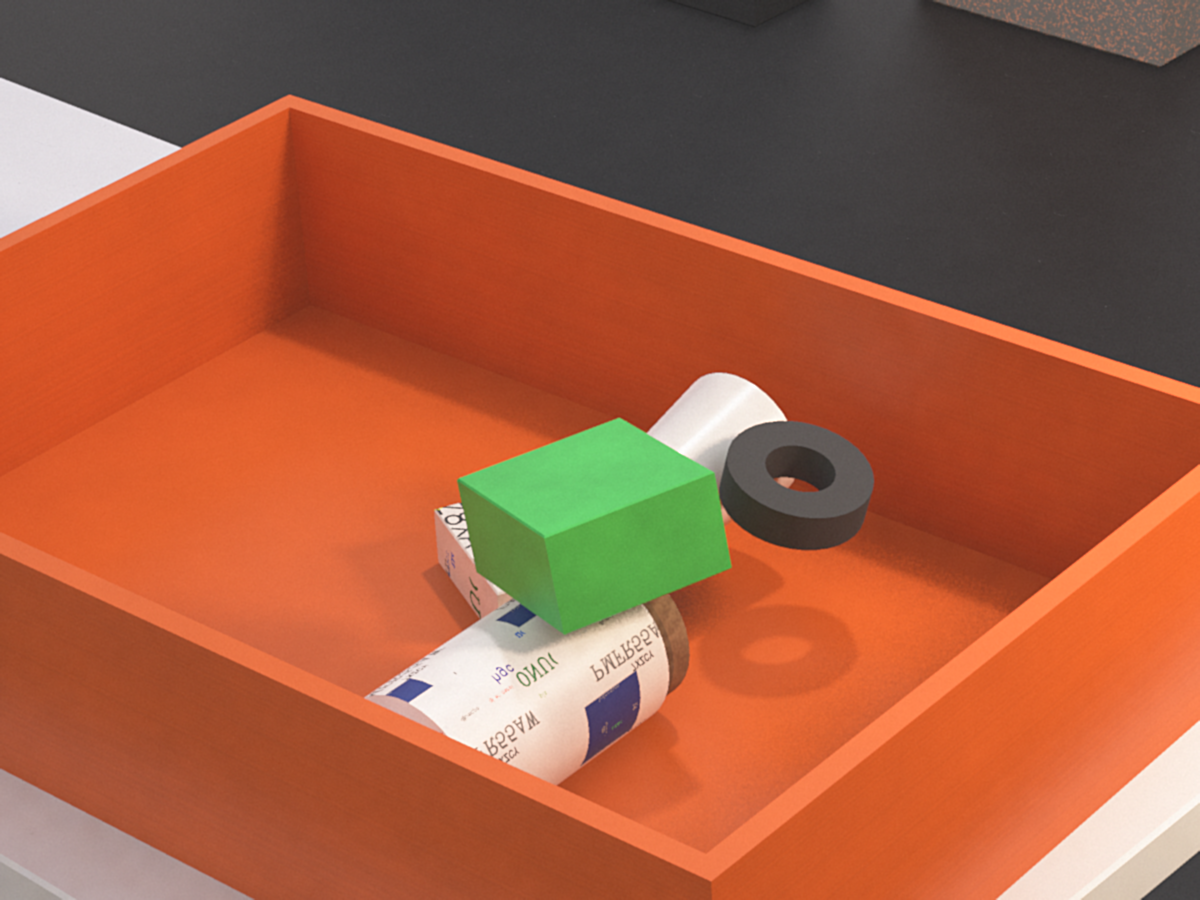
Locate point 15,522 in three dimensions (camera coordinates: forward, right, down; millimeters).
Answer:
(1673, -285, 35)

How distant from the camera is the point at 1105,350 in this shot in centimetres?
324.9

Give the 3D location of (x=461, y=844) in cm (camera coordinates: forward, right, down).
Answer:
(129.7, -5.2, 14.9)

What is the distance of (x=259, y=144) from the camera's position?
5.864ft

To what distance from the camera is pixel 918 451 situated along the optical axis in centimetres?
160.4

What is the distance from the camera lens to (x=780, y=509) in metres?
1.497

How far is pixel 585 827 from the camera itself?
4.076 ft

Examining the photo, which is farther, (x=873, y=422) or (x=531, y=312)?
(x=531, y=312)

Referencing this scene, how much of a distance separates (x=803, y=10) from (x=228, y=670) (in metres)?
2.732

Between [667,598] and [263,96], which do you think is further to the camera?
[263,96]

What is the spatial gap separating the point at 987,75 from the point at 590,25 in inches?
18.95

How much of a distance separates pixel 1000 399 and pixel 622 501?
22.8 cm

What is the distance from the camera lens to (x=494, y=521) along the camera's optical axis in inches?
56.74

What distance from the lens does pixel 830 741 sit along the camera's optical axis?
1.480 metres

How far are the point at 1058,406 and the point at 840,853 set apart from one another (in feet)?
1.089

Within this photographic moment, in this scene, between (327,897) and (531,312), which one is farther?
(531,312)

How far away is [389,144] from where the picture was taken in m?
1.757

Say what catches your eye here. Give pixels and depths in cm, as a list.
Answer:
- box (594, 524): 140.5 cm
